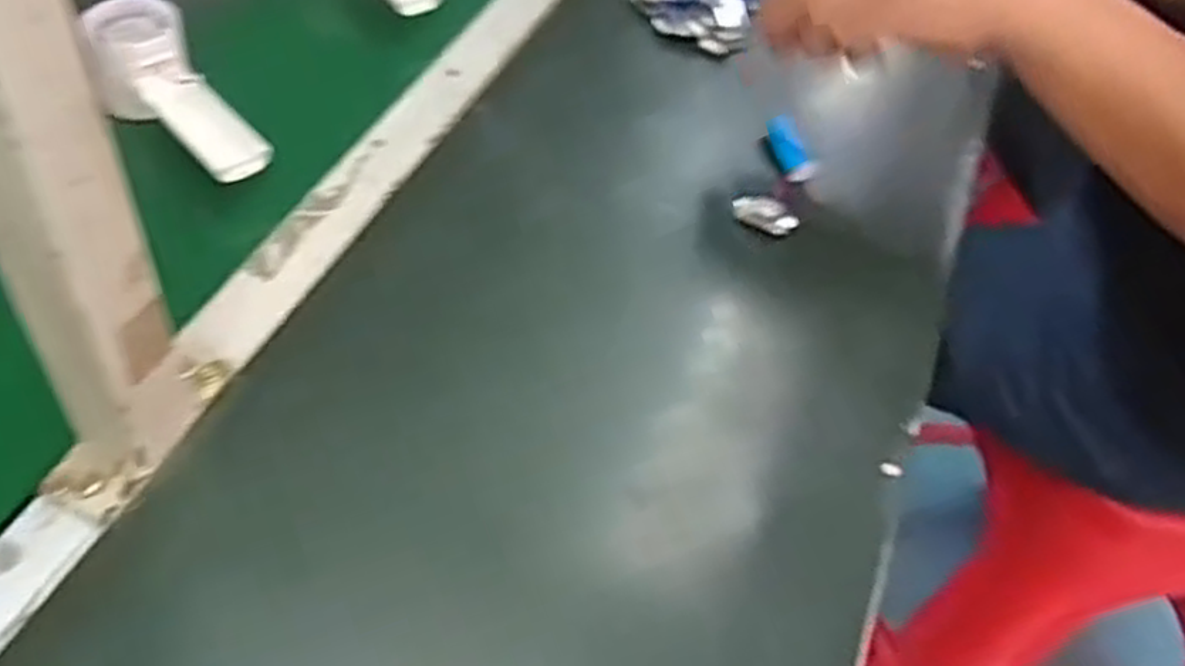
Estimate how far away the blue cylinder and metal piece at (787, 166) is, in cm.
59.5
